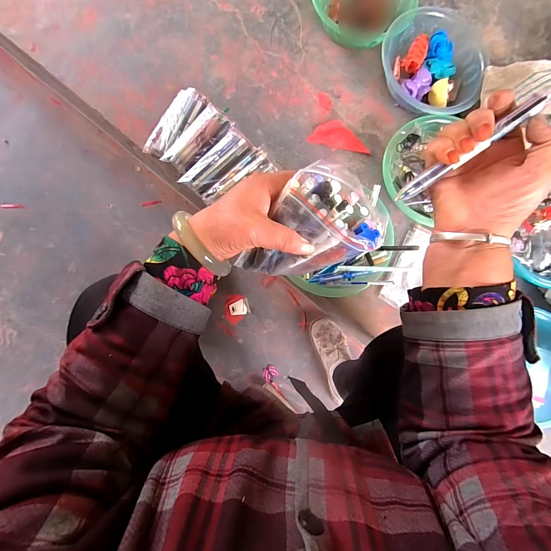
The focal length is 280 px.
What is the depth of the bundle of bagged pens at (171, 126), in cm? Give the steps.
Edge pixels: (198, 91), (146, 153)
Physical size ≈ 18.1 cm
Size in pixels = √((198 − 146)² + (153 − 91)²) = 81 px
Depth = focal length × physical size ÷ size in pixels = 280 × 18.1 ÷ 81 = 62.6 cm
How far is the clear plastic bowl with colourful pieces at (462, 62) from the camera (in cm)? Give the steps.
Edge pixels: (433, 6), (433, 114)
Physical size ≈ 24.5 cm
Size in pixels = 114 − 6 = 108 px
Depth = focal length × physical size ÷ size in pixels = 280 × 24.5 ÷ 108 = 63.5 cm
